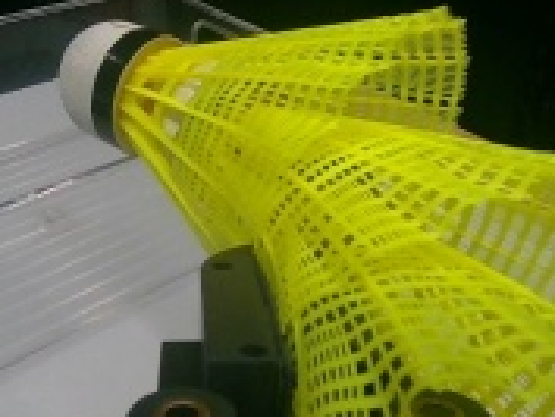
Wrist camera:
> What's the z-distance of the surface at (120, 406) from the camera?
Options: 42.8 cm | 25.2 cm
25.2 cm
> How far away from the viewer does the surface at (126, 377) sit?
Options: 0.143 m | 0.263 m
0.263 m
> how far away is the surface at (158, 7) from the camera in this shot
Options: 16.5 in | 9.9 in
16.5 in
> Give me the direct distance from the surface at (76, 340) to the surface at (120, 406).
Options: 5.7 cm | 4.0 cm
4.0 cm
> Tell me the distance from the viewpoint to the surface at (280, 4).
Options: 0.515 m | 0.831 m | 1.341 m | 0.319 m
1.341 m
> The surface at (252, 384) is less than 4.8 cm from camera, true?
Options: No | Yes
No
